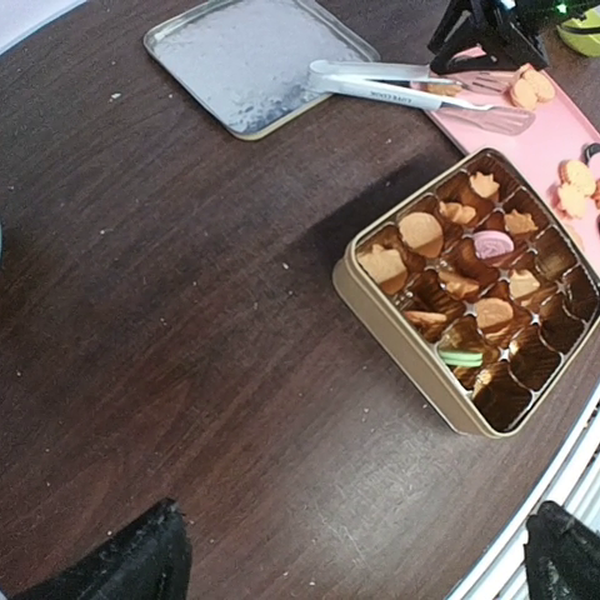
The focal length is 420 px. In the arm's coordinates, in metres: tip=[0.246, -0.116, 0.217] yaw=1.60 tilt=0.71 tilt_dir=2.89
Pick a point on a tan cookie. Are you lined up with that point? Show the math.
Tan cookie: at (421, 230)
Going straight down, the gripper lands at: (290, 456)
Offset right in the image ≈ 0.089 m
Offset up in the image ≈ 0.167 m
Image right, in the arm's axes = (cos(yaw), sin(yaw)) = (cos(1.60), sin(1.60)) = (-0.029, 1.000)
Image up, in the arm's axes = (-sin(yaw), cos(yaw)) = (-1.000, -0.029)
Move = offset right × image right + offset up × image up = 0.089 × (-0.029, 1.000) + 0.167 × (-1.000, -0.029) = (-0.170, 0.084) m
New position = tip + move = (0.246, -0.116) + (-0.170, 0.084) = (0.076, -0.032) m
Length of the move = √((-0.170)² + 0.084²) = 0.190 m
Lined up (within 0.02 m)? 0.190 ≥ 0.02, so no
